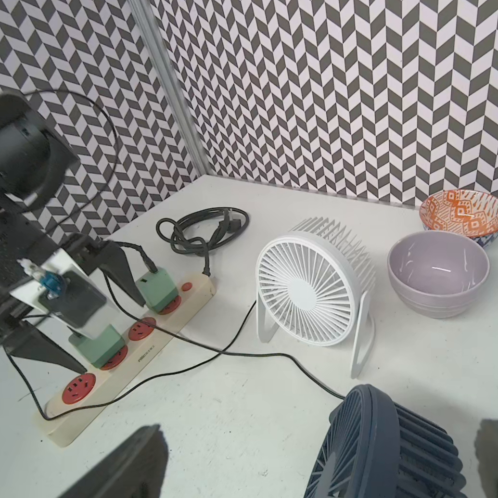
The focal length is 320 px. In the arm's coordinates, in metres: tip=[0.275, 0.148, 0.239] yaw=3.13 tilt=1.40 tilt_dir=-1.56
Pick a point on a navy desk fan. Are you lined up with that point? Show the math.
Navy desk fan: pixel (379, 463)
Spot straight below the gripper: below the image
Gap right in the image ≈ 0.027 m
Gap up in the image ≈ 0.025 m
Image right, in the arm's axes = (cos(yaw), sin(yaw)) = (cos(3.13), sin(3.13)) = (-1.000, 0.012)
Image up, in the arm's axes = (-sin(yaw), cos(yaw)) = (-0.012, -1.000)
Move = gap right · image right + gap up · image up = 0.027 · (-1.000, 0.012) + 0.025 · (-0.012, -1.000) = (-0.027, -0.025) m
Target = tip + move = (0.275, 0.148) + (-0.027, -0.025) = (0.248, 0.123) m
Distance to move = √((-0.027)² + (-0.025)²) = 0.037 m
Lined up (within 0.02 m)? 0.037 ≥ 0.02, so no
